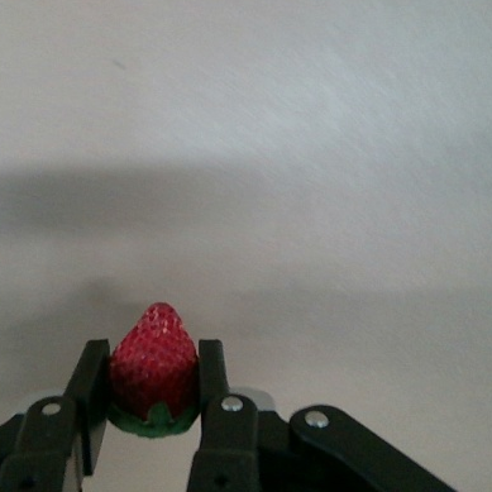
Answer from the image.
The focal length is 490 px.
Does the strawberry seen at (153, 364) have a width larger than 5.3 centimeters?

no

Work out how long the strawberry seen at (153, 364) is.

3.7 centimeters

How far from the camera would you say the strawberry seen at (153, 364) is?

13.4 centimeters

